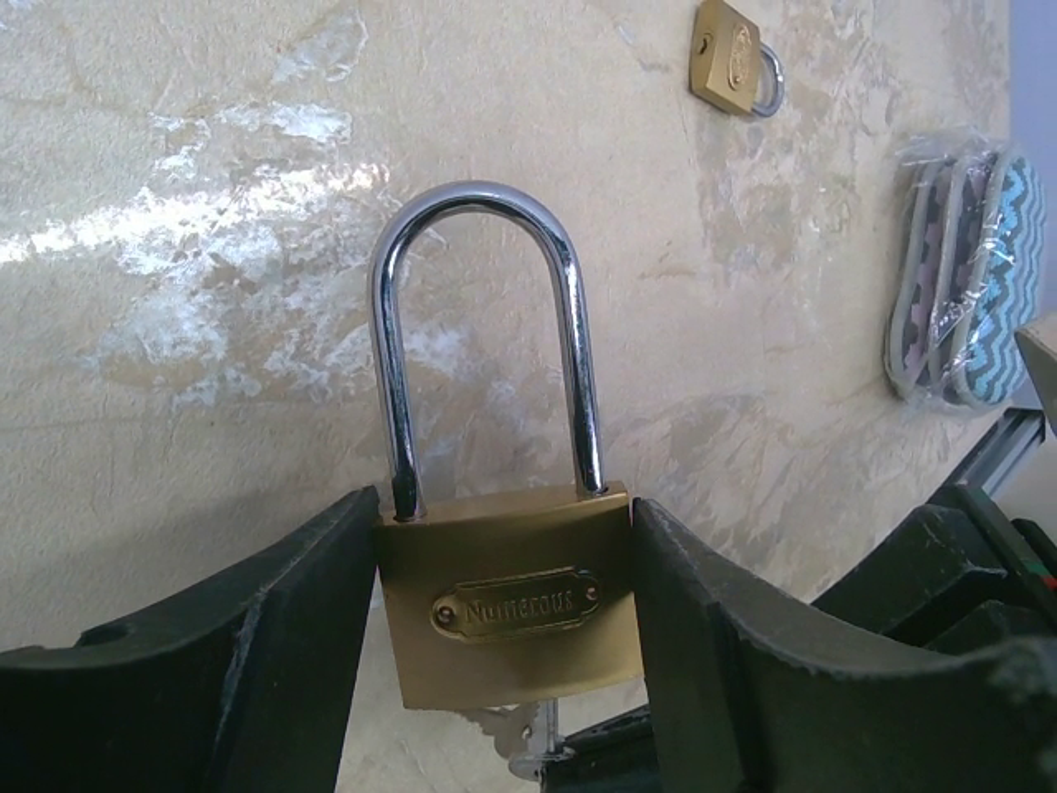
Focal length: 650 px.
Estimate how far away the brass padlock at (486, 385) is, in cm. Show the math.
Real span ≈ 11.5 cm
Endpoints: (464, 184), (522, 701)
Span in pixels = √((522 - 464)² + (701 - 184)²) = 520 px
Distance from the camera = focal length × real span / span in pixels = 650 × 11.5 / 520 = 14.4 cm
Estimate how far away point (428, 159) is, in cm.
19.3
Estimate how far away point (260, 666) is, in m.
0.079
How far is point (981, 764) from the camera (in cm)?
3.7
